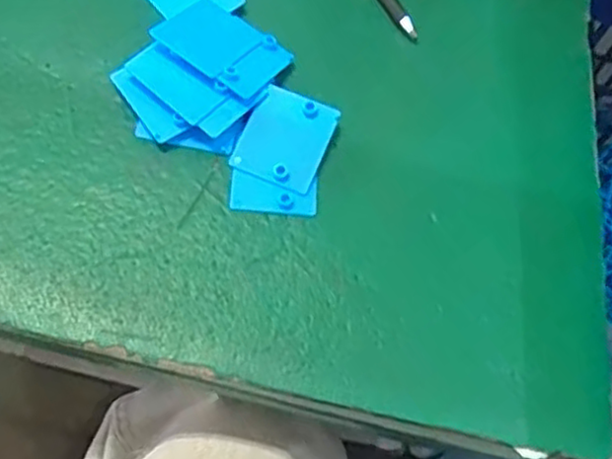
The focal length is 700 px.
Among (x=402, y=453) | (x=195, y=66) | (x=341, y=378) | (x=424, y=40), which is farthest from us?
(x=402, y=453)

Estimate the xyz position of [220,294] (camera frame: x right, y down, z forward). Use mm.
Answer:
(-49, 36, 400)

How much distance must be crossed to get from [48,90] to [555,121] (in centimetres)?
33.8

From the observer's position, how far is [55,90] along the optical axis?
43.7cm

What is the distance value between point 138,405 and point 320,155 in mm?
198

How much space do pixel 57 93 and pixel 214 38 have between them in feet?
0.35

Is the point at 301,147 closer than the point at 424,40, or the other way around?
the point at 301,147

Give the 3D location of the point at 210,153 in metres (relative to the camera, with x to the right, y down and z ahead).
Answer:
(-0.059, -0.047, 0.433)

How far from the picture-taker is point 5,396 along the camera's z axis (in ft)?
3.51

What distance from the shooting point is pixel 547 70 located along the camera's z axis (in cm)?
50.3

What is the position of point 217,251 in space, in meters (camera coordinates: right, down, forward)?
(-0.052, 0.012, 0.410)

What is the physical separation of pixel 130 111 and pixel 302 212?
0.13m

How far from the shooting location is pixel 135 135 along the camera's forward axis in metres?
0.43

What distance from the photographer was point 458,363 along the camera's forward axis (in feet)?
1.32

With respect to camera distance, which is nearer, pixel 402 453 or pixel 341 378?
pixel 341 378

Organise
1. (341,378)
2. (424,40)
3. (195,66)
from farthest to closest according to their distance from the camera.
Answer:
(424,40) → (195,66) → (341,378)

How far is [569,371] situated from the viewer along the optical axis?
0.41m

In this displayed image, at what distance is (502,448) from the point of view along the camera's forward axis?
1.266ft

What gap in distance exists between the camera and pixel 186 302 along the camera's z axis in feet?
1.29

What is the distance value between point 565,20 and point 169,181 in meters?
0.32

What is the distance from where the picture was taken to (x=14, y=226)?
0.40 metres

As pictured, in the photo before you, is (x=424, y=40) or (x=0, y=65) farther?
(x=424, y=40)

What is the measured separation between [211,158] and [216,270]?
0.07 m
